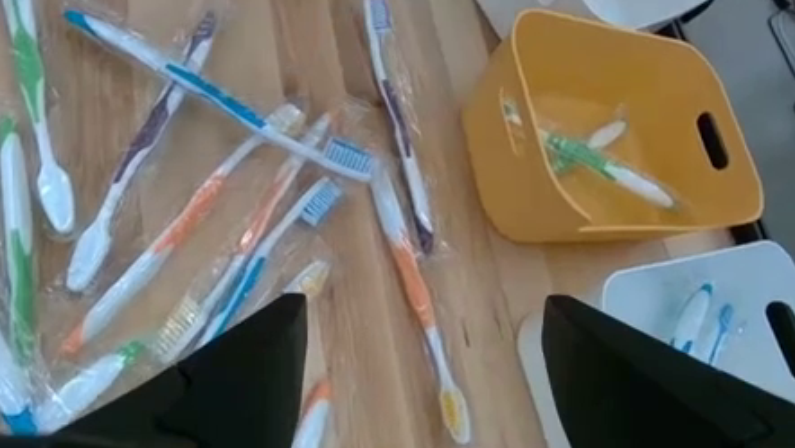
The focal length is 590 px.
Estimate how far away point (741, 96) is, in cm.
236.7
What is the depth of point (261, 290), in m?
0.30
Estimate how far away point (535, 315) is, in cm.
37.9
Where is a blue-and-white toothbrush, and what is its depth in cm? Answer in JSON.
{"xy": [344, 159], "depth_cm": 32.4}
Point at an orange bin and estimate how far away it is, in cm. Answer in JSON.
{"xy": [576, 72], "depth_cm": 43.7}
